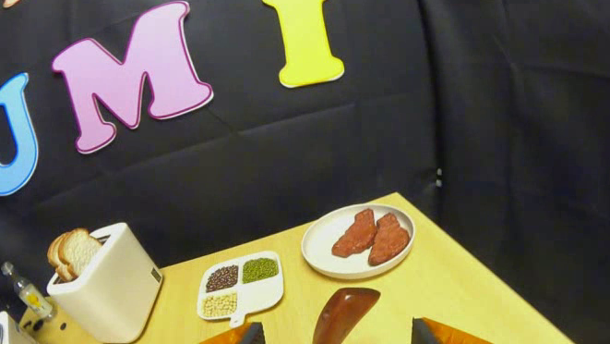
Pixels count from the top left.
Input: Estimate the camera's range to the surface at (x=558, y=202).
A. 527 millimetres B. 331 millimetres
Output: A.
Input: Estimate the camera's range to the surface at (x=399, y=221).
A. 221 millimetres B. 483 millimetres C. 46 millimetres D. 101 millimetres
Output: B.
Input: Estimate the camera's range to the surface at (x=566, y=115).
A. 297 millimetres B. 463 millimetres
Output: B.
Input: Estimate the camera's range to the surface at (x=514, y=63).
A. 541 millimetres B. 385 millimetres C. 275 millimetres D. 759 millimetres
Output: A.
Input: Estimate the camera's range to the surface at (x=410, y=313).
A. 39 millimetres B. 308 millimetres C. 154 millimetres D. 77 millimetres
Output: B.
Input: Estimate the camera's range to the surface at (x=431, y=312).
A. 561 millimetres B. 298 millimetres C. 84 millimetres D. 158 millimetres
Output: B.
